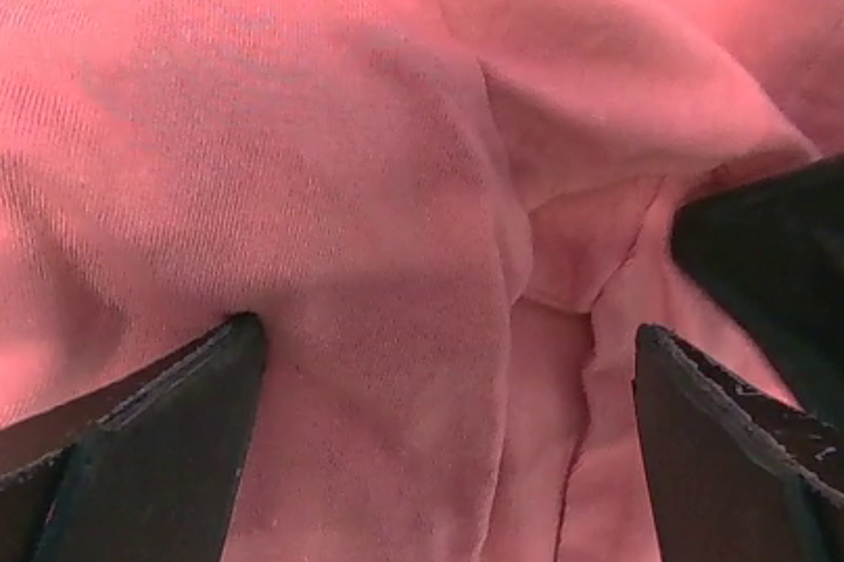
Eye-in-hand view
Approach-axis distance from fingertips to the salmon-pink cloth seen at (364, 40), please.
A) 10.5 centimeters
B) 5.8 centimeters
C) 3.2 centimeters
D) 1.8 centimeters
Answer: C
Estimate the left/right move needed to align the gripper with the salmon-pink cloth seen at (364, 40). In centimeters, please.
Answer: left: 1.3 centimeters
